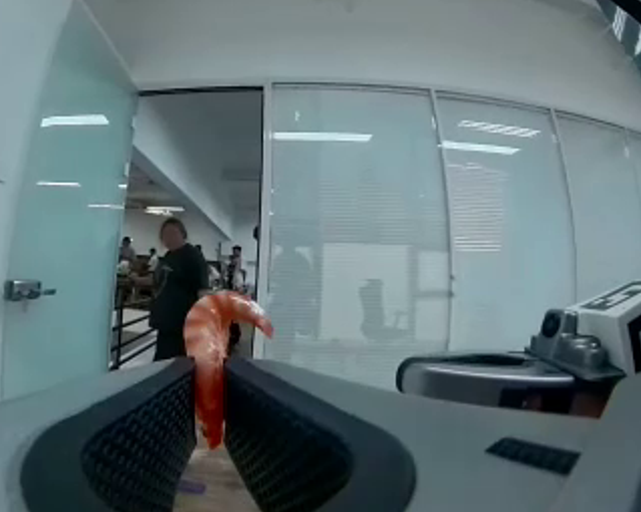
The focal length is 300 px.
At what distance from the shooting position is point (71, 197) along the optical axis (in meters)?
1.030

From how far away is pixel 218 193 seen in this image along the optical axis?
3.207 metres

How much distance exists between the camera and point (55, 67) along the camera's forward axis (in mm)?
768

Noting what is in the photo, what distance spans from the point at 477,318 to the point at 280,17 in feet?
7.693

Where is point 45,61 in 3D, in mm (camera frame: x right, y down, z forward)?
(-1075, -807, 727)

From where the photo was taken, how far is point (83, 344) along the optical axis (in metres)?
1.214

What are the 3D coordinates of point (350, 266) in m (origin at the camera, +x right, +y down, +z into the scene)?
(0.169, 0.057, 1.779)

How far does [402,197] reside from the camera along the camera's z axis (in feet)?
6.098

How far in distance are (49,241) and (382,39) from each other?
239.0cm

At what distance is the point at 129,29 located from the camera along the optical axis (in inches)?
61.19

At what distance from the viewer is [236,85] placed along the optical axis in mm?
1690

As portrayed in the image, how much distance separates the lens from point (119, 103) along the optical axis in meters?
1.368

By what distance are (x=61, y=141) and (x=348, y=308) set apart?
1692mm

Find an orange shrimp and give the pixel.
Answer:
(211, 360)

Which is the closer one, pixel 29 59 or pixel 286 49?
pixel 29 59

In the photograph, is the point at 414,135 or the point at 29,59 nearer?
the point at 29,59

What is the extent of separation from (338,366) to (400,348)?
1.204ft
